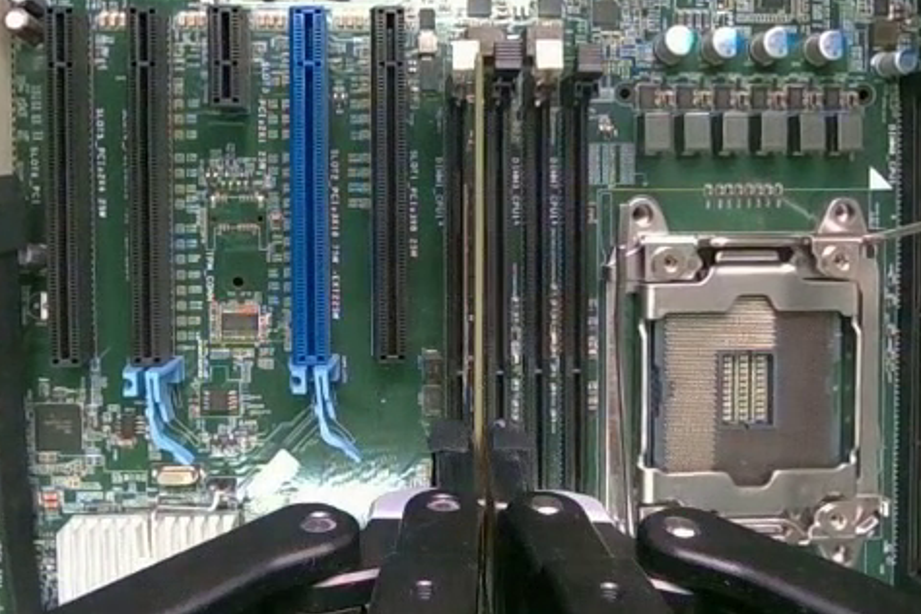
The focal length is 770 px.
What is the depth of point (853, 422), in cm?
20.8
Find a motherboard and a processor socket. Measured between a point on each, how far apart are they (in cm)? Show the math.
Motherboard: pixel (389, 150), depth ≈ 19.8 cm
Processor socket: pixel (745, 337), depth ≈ 20.4 cm
Offset across the image ≈ 10.7 cm
Depth offset = 20.4 - 19.8 = 0.6 cm
Straight-line distance = sqrt(offset across the image^2 + depth offset^2) = sqrt(10.7^2 + 0.6^2) = 10.7 cm
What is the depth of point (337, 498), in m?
0.203
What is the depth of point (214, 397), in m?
0.200
